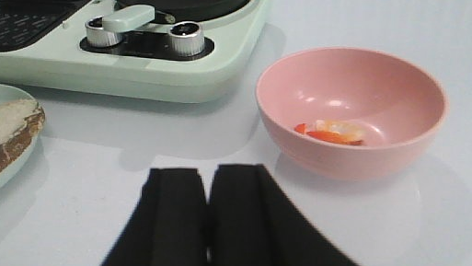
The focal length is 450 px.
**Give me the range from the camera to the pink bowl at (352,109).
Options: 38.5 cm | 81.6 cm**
38.5 cm

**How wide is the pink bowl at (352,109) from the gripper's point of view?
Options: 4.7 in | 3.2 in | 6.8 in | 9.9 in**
4.7 in

